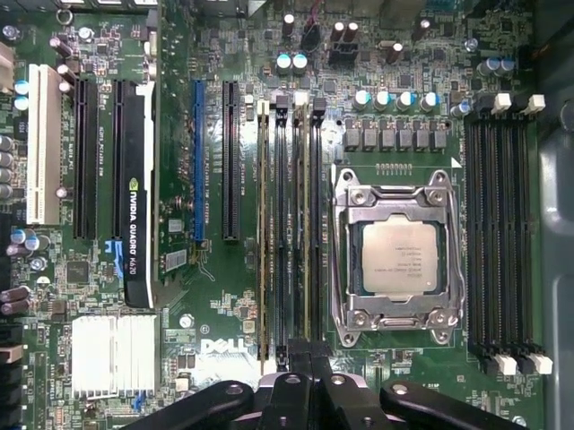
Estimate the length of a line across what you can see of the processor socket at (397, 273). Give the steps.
True span ~ 8.3 cm
Edges: (397, 186), (397, 330)
Apparent span = 330 - 186 = 144 px
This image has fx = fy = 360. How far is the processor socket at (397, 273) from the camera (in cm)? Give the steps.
Depth = focal length * true span / apparent span = 360 * 8.3 / 144 = 20.8 cm
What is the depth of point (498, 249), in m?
0.211
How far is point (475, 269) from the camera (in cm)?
20.8
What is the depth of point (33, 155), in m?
0.186
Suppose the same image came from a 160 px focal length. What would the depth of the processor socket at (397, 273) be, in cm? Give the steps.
Depth = focal length * true span / apparent span = 160 * 8.3 / 144 = 9.2 cm
